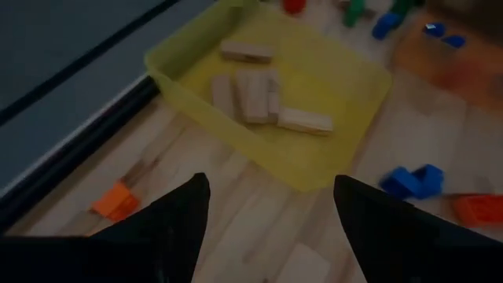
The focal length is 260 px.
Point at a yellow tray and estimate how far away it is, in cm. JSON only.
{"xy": [335, 85], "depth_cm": 38.0}
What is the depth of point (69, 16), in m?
1.57
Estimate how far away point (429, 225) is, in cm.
6.4
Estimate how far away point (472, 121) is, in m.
0.39
